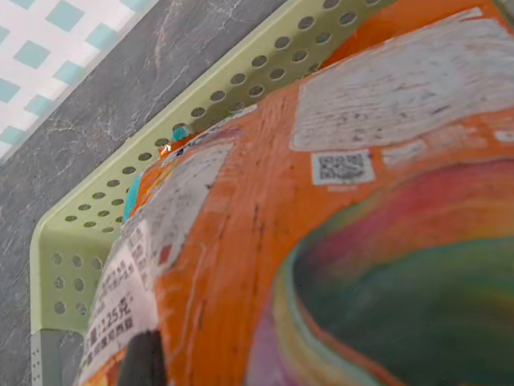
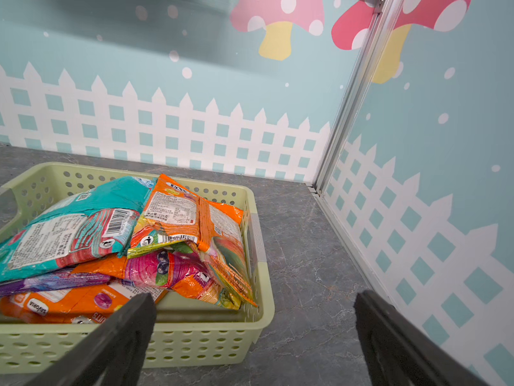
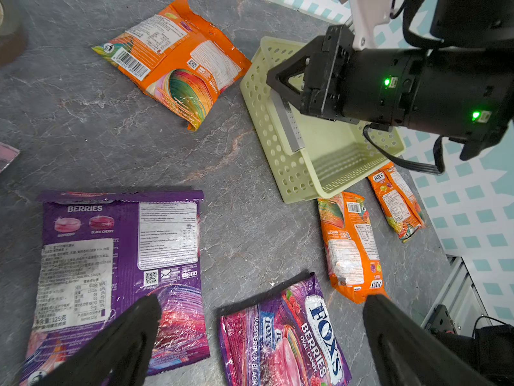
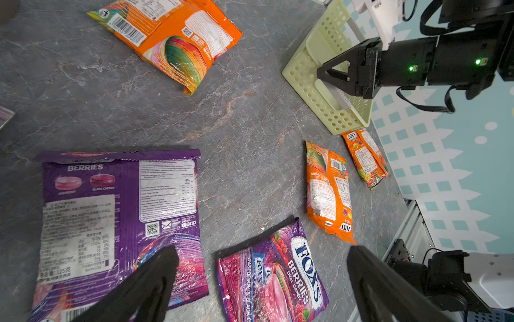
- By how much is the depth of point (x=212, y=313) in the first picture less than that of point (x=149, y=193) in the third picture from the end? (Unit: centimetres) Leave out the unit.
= 18
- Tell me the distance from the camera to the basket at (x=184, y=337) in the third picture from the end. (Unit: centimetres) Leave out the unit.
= 18
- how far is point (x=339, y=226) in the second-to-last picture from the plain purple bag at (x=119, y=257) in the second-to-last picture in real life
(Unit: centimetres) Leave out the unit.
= 30
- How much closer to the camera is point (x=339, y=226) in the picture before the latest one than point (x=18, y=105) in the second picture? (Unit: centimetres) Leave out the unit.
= 10
